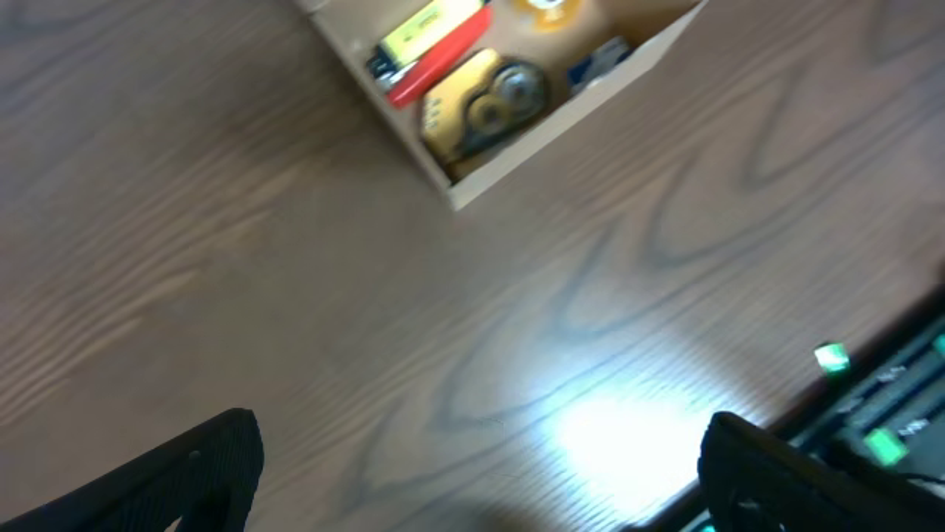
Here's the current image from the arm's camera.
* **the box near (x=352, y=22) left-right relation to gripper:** left
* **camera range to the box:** 0.313 m
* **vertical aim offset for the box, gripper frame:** 0.078 m up
